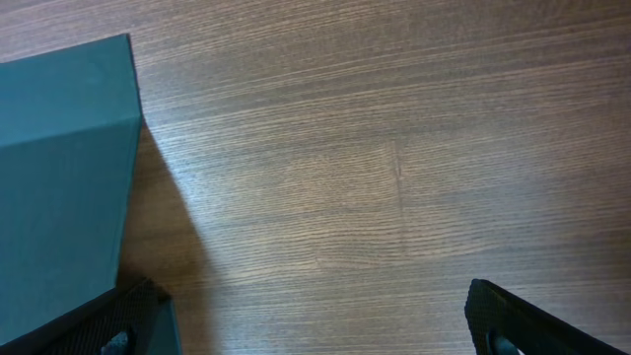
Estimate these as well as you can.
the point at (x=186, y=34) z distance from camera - 283 mm
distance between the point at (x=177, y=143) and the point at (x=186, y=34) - 98 mm
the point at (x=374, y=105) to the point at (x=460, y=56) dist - 79 mm
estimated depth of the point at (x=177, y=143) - 287 mm
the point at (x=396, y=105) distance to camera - 265 mm
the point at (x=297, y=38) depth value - 272 mm
